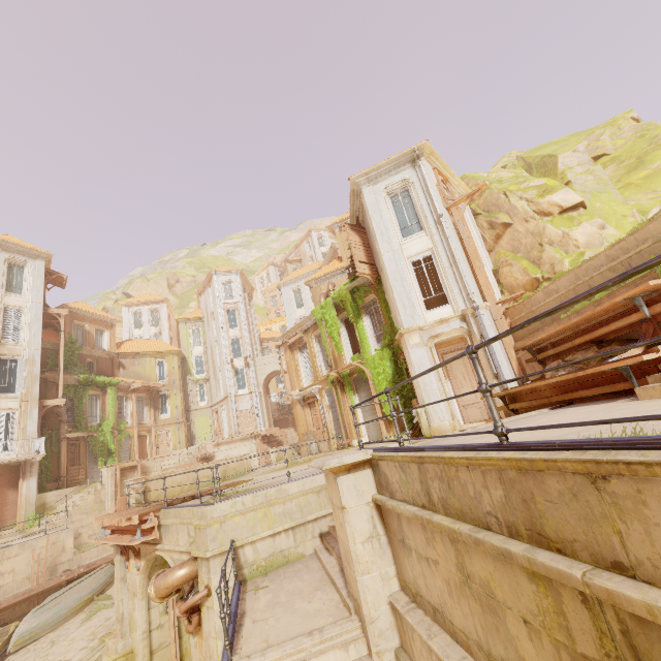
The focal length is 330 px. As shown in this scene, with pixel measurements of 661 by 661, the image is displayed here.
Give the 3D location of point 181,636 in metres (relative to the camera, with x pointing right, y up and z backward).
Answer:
(-5.42, -11.12, -12.00)

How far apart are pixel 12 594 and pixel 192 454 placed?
1627cm

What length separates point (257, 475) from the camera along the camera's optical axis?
55.0 feet

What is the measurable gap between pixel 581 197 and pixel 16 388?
123 ft

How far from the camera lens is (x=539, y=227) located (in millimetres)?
16078

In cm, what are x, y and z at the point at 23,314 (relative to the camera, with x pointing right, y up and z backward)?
(-2329, 121, -2505)

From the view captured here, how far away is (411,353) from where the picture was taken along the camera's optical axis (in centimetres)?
1412

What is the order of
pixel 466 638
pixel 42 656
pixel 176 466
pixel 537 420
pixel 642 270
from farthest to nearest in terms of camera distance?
pixel 176 466
pixel 42 656
pixel 537 420
pixel 466 638
pixel 642 270

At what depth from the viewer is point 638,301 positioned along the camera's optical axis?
26.2ft

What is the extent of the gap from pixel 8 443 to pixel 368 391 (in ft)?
78.2

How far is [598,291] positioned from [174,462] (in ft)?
120

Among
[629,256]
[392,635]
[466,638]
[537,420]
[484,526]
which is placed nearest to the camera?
[484,526]

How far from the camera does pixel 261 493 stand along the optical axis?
9461mm

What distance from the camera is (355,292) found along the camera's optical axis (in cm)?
1955

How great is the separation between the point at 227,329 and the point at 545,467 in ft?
132

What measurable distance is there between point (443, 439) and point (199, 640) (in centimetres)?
850

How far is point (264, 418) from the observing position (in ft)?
127

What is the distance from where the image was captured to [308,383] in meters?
24.1

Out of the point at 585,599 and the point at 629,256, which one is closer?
the point at 585,599

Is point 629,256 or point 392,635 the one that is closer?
point 392,635

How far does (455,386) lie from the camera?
52.1 feet

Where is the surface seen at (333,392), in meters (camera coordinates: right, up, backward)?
(0.17, -4.01, -21.19)

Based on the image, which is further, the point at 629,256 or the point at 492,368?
the point at 492,368
